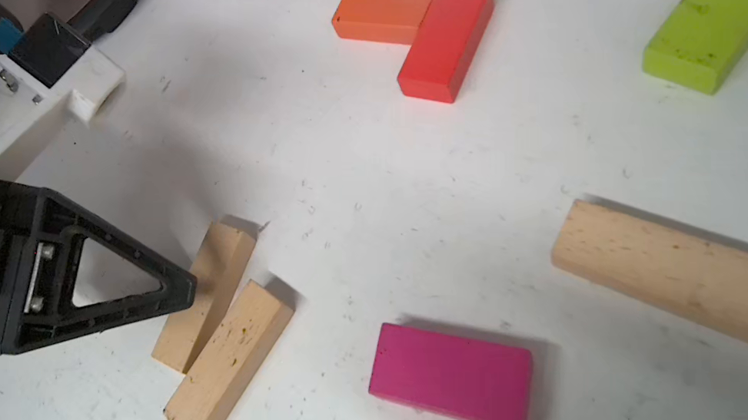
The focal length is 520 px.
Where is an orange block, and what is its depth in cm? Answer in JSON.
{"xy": [383, 11], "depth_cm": 30.1}
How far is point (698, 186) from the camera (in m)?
0.206
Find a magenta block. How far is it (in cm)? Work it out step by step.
Pixel: (450, 375)
Edges: (373, 359), (532, 393)
Size in the image = √((532 - 373)² + (393 - 359)²) = 163 px
True size ≈ 6.2 cm
Depth = focal length · true size / size in the image = 520 · 6.2 / 163 = 19.8 cm
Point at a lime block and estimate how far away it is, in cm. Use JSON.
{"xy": [721, 14], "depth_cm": 21.5}
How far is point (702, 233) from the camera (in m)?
0.199
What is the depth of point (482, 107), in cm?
26.4
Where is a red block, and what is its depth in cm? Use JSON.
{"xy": [447, 41], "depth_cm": 27.1}
